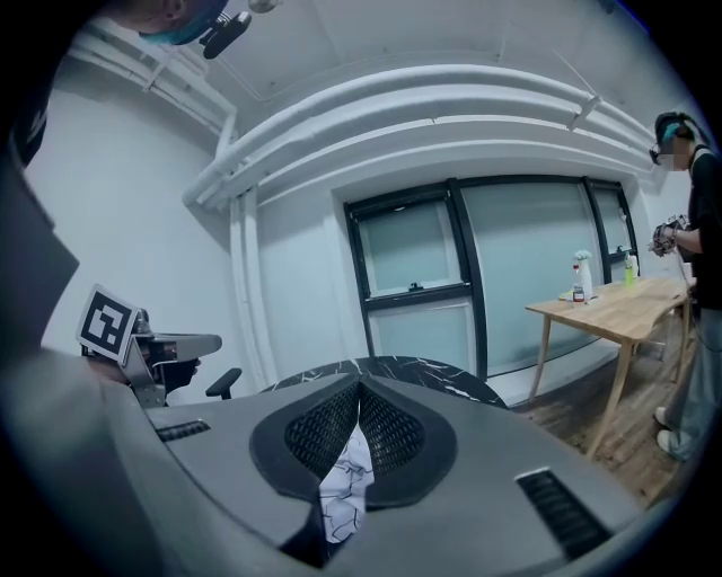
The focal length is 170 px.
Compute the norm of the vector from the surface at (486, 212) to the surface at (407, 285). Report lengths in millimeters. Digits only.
890
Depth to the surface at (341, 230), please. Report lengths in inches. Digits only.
46.6
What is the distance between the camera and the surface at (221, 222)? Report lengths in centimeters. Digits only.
123.2
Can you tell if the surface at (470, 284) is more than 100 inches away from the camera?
No
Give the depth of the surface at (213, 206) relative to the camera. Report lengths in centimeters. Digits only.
108.2
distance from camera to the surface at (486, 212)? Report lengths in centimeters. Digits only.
111.4
